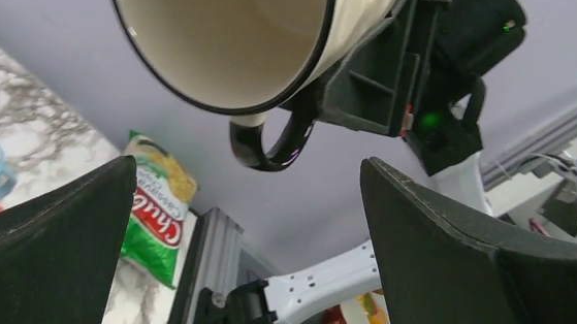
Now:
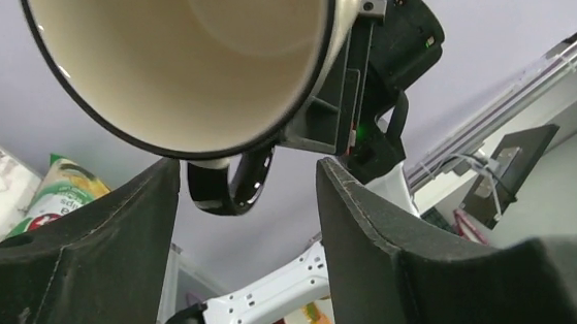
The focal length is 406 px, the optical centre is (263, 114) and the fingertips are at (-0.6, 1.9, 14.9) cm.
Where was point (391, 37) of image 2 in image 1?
[465, 22]
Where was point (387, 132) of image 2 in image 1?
[463, 119]
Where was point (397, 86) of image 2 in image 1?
[474, 71]
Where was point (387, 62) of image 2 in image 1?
[461, 47]
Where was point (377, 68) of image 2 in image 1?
[449, 54]
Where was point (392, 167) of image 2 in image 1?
[468, 156]
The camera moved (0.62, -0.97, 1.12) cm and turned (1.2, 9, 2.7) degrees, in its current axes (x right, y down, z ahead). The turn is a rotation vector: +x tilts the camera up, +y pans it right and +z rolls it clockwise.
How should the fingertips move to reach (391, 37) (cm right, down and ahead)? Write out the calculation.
In image 1: (465, 22)
Lens distortion: small
Without the rotation = (465, 22) rotated by (-1.2, -9, -2.7) degrees = (386, 29)
Shift in y = 29 - 37 = -8 px, too small to triangulate
Depth by eye ≈ 29.9 cm
Right of the camera = (x - centre x) * depth / focal length = (391 - 263) * 29.9 / 406 = 9.4 cm
Down from the camera = (y - centre y) * depth / focal length = (37 - 114) * 29.9 / 406 = -5.7 cm
From the fingertips = (right, down, depth) - fingertips = (9.4, -5.7, 29.9) - (-0.6, 1.9, 14.9) = (10.0, -7.6, 15.0) cm
Between the fingers? no
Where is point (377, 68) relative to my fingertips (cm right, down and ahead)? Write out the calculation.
In image 1: (449, 54)
Lens distortion: too large to triangulate
Depth by eye ≈ 30.4 cm
Right of the camera = (x - centre x) * depth / focal length = (377 - 263) * 30.4 / 406 = 8.5 cm
Down from the camera = (y - centre y) * depth / focal length = (68 - 114) * 30.4 / 406 = -3.4 cm
From the fingertips = (right, down, depth) - fingertips = (8.5, -3.4, 30.4) - (-0.6, 1.9, 14.9) = (9.1, -5.3, 15.5) cm
Between the fingers? no
